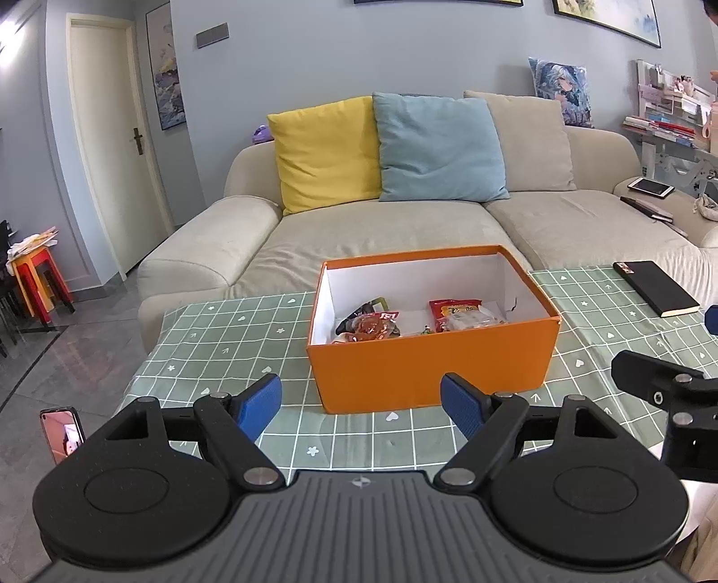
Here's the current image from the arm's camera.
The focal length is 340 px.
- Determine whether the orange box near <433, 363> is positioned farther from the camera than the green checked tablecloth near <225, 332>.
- Nope
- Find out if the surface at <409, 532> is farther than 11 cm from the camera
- Nope
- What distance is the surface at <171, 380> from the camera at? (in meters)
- 0.493 m
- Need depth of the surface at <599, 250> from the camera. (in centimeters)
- 68.5 cm
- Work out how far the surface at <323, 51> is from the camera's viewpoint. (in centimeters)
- 117.1 cm
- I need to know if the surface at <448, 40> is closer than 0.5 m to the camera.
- Nope
